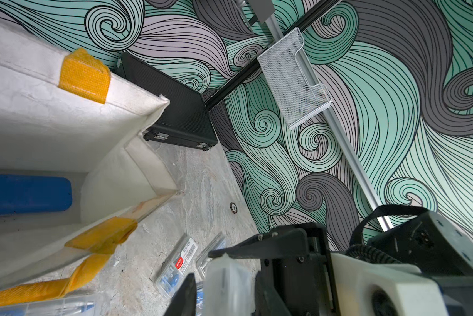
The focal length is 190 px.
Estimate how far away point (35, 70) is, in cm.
15.5
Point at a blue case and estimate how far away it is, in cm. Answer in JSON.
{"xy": [14, 195], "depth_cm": 24.0}
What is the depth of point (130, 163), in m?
0.21
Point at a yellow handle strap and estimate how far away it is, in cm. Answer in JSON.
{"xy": [35, 289], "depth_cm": 19.4}
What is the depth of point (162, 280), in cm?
36.0
